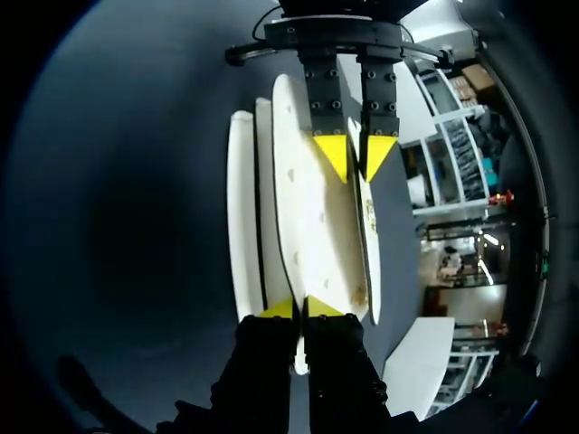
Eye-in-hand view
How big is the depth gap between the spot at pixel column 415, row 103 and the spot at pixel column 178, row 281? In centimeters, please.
22.1 cm

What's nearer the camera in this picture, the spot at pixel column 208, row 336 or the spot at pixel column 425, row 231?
the spot at pixel column 208, row 336

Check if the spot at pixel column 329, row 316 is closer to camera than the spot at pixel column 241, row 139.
yes

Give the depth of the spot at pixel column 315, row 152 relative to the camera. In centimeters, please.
13.8 cm

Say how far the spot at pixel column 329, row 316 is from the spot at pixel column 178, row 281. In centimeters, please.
9.6 cm

